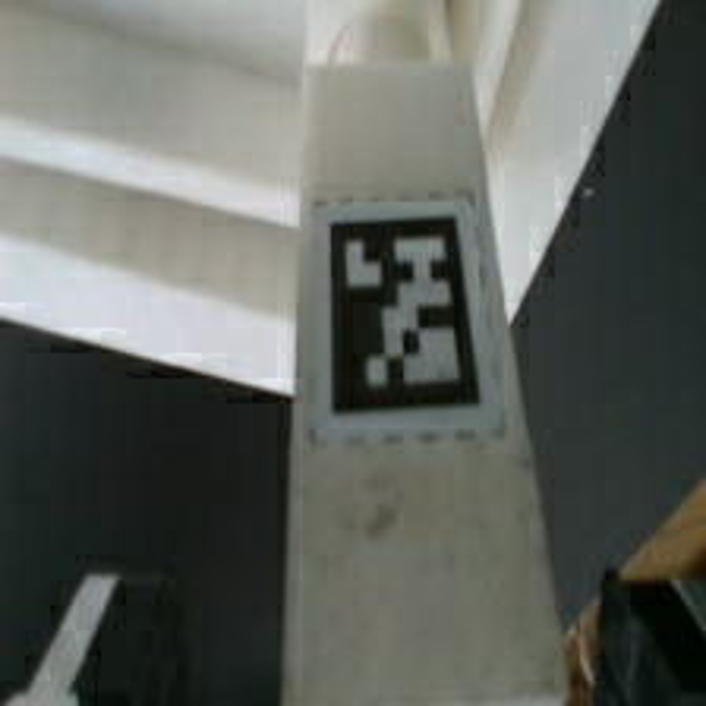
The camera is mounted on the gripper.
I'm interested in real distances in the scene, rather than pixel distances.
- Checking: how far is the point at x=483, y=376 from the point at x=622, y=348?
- 15.7 centimeters.
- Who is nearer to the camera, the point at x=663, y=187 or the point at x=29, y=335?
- The point at x=663, y=187.
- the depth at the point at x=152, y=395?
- 20.8 centimeters.
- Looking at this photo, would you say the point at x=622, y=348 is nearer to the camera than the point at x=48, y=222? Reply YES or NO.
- NO.
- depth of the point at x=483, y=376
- 7.1 centimeters.
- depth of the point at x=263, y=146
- 13.1 centimeters.
